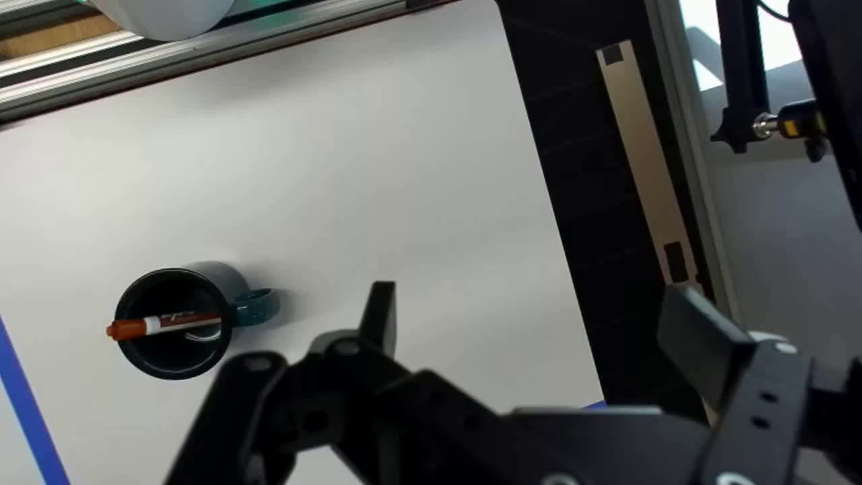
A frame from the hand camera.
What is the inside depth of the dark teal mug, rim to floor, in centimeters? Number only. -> 7.9
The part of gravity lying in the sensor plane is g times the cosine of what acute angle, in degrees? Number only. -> 82
